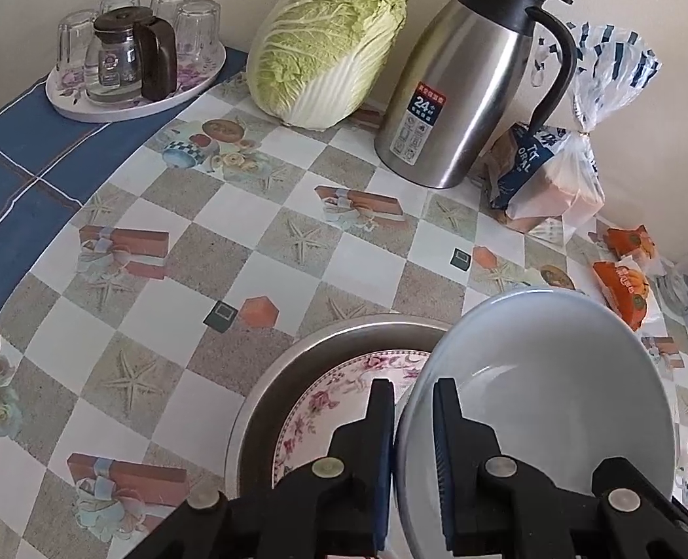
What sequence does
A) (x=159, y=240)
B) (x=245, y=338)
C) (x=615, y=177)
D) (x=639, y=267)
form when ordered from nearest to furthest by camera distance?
(x=245, y=338), (x=159, y=240), (x=639, y=267), (x=615, y=177)

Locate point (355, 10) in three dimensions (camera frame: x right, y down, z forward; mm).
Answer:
(1, -254, 320)

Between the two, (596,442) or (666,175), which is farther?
(666,175)

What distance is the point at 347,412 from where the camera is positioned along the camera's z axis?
10.05 inches

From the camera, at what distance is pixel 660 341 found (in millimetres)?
419

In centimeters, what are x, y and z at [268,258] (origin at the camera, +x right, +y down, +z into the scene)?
(-6.7, -1.9, 35.2)

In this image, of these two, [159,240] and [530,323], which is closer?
[530,323]

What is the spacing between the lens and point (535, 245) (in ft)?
1.492

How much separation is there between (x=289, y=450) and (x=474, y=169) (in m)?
0.444

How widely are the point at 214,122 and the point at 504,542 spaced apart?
48.2 cm

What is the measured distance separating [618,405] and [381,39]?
38.7cm

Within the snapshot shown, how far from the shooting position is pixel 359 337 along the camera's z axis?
0.860ft

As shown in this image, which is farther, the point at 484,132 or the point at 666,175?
the point at 666,175

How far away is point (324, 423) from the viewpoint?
245mm

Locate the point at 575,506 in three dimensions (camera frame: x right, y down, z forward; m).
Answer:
(0.045, 0.047, 0.062)

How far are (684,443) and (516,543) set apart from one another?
499 mm

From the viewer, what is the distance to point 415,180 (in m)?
0.461

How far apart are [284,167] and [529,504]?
40.9 cm

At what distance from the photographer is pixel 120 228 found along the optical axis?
0.329 metres

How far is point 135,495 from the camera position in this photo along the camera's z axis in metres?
0.217

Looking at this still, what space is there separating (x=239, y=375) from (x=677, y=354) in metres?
0.560

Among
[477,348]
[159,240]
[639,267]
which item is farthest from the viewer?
[639,267]

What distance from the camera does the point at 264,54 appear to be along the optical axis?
0.372 metres
